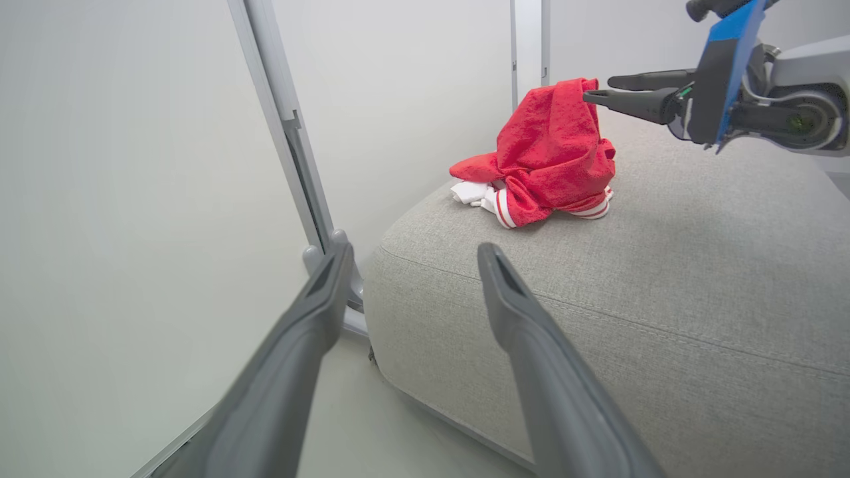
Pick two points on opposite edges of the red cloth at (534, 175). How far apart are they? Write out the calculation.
Actual size ~ 14.1 cm
Edges: (522, 102), (542, 219)
Size in pixels = sqrt((542 - 522)**2 + (219 - 102)**2) = 119 px
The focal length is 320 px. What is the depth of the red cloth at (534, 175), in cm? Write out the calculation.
Depth = focal length * actual size / size in pixels = 320 * 14.1 / 119 = 37.9 cm
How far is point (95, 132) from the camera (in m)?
0.377
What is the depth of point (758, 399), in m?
0.211
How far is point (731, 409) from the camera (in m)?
0.219
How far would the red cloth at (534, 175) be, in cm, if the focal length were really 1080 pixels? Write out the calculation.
Depth = focal length * actual size / size in pixels = 1080 * 14.1 / 119 = 128.0 cm
